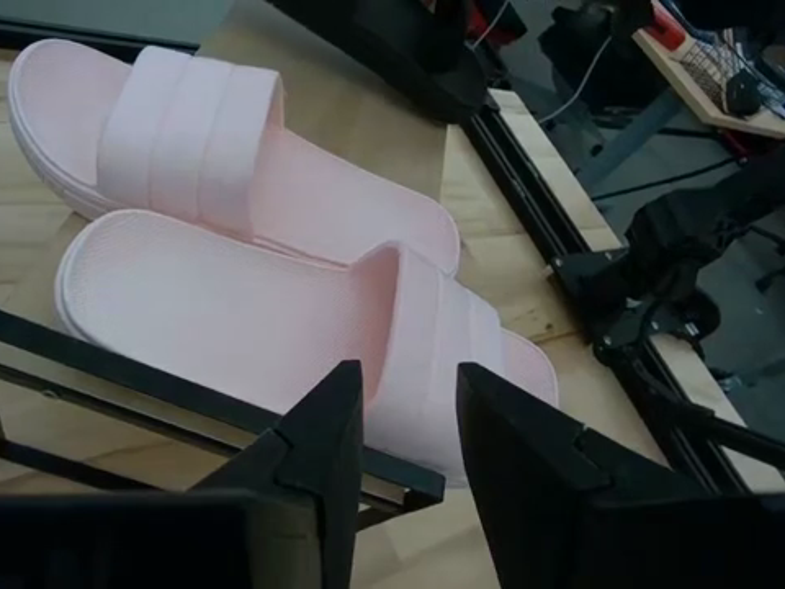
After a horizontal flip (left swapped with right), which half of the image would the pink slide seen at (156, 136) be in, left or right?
right

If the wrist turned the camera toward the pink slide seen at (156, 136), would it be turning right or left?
left

